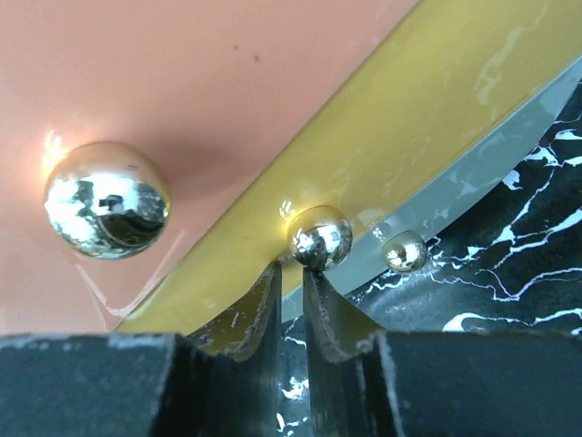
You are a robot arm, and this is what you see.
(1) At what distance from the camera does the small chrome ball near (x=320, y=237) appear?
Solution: approximately 12 centimeters
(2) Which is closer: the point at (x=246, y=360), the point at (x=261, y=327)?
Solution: the point at (x=246, y=360)
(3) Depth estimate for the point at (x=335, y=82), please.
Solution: approximately 8 centimeters
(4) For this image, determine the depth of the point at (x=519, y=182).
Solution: approximately 21 centimeters
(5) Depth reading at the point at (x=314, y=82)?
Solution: approximately 8 centimeters
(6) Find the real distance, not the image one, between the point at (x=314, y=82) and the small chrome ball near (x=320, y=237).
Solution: approximately 6 centimeters
